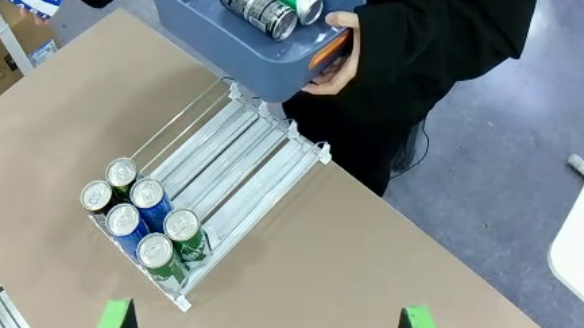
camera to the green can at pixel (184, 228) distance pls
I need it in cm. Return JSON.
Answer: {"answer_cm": 67.6}
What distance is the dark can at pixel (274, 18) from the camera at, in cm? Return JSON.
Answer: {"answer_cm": 64.3}
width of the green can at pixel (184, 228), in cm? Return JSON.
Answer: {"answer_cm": 4.8}
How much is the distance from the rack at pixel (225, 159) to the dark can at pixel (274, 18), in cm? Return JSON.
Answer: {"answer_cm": 31.5}
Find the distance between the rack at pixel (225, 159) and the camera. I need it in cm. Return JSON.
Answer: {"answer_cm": 88.5}
